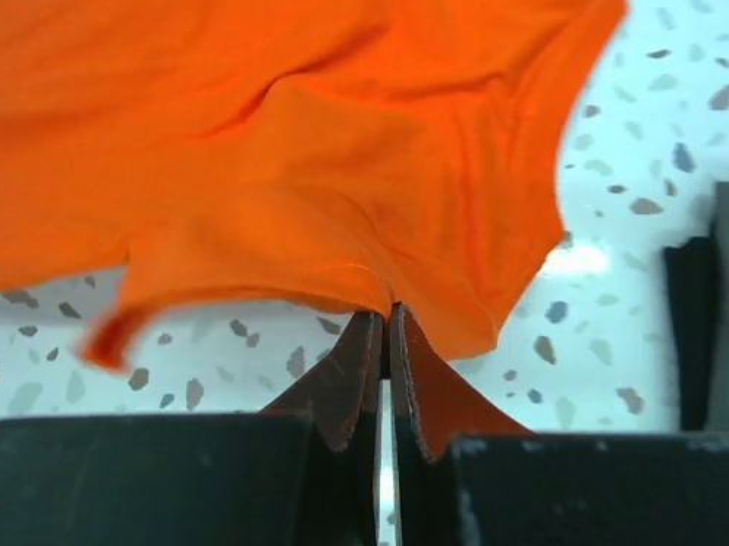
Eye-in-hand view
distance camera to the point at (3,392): 15.9 in
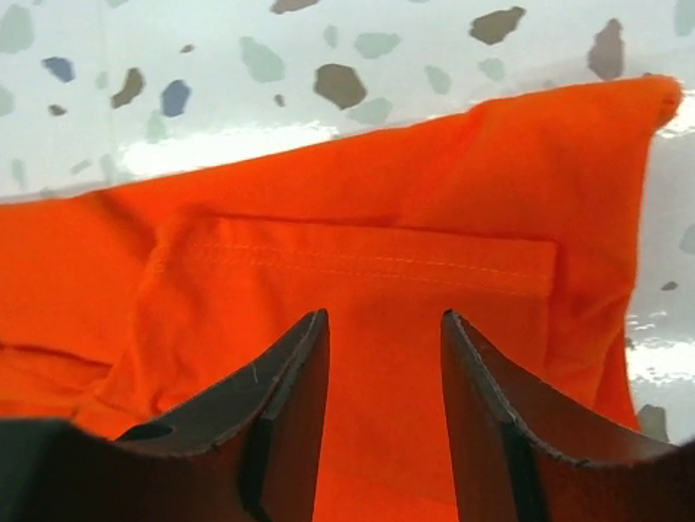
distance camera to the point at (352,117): 8.7 in
